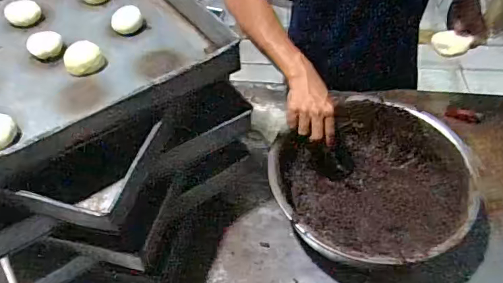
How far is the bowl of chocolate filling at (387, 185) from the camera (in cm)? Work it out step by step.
Edge pixels: (268, 180), (477, 180)
Actual size ~ 38.7 cm
Size in pixels = 477 - 268 = 209 px
Focal length ~ 440 px
Distance from the camera = focal length * actual size / size in pixels = 440 * 38.7 / 209 = 81.5 cm
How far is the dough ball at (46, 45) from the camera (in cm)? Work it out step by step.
Edge pixels: (25, 44), (63, 44)
Actual size ~ 6.0 cm
Size in pixels = 63 - 25 = 38 px
Distance from the camera = focal length * actual size / size in pixels = 440 * 6.0 / 38 = 69.5 cm
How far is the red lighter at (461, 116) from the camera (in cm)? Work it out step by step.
Edge pixels: (446, 110), (481, 119)
Actual size ~ 8.0 cm
Size in pixels = sqrt((481 - 446)**2 + (119 - 110)**2) = 36 px
Distance from the camera = focal length * actual size / size in pixels = 440 * 8.0 / 36 = 97.8 cm
